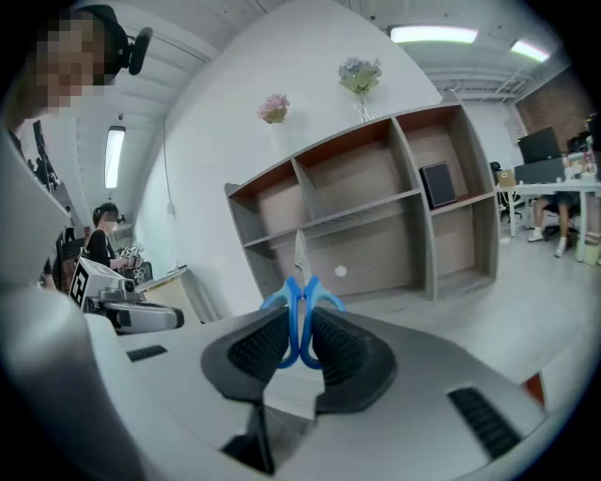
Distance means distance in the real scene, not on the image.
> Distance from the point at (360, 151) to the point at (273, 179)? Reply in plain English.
The direct distance between the point at (273, 179) and the point at (360, 151) works out to 32.0 cm.
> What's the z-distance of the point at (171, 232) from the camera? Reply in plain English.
The point at (171, 232) lies at roughly 110.1 cm from the camera.
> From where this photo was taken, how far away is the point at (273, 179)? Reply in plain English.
From where the picture was taken, the point at (273, 179) is about 49.9 cm away.
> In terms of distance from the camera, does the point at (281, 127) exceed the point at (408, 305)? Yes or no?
Yes.
